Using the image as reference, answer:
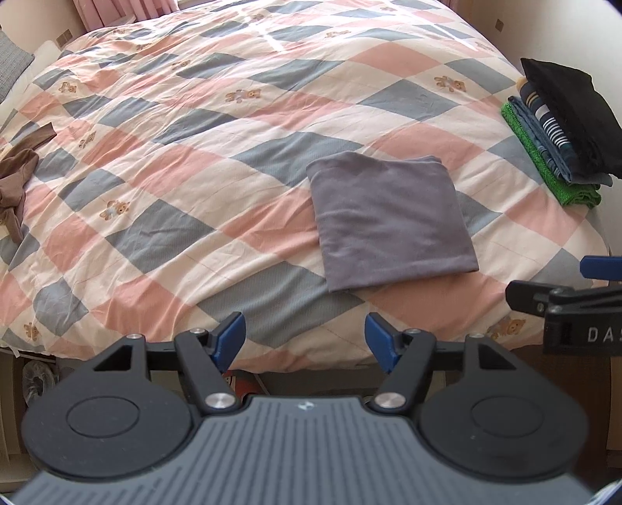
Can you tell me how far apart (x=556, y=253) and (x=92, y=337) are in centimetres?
82.1

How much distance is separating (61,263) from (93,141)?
369 millimetres

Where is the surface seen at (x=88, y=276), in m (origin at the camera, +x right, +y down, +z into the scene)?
(-0.393, 0.048, 0.418)

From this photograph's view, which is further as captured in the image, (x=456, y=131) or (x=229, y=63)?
(x=229, y=63)

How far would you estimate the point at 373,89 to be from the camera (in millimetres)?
549

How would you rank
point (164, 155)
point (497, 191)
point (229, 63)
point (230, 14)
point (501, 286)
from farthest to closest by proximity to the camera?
point (230, 14) > point (229, 63) > point (164, 155) > point (497, 191) > point (501, 286)

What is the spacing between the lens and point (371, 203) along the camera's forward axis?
39.8 centimetres

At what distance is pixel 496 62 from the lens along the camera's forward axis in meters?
0.582

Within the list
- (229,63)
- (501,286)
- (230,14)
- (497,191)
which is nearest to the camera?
(501,286)

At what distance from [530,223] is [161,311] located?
62.5 centimetres

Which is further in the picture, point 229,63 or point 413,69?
point 229,63

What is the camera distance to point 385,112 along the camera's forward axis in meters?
0.517

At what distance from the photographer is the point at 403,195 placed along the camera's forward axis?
0.401 meters

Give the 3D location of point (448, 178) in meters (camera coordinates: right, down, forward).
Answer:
(0.216, -0.108, 0.399)

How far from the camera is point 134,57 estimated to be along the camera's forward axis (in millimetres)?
773

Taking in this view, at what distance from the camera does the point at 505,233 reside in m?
0.400

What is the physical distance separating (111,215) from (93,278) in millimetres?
131

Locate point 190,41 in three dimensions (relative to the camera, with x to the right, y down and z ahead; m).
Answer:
(-0.400, -0.716, 0.759)

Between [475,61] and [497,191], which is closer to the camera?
[497,191]

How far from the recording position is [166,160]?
1.685 feet

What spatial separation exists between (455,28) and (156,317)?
117.9cm

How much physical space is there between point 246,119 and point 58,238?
0.479 m

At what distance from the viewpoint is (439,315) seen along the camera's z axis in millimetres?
367
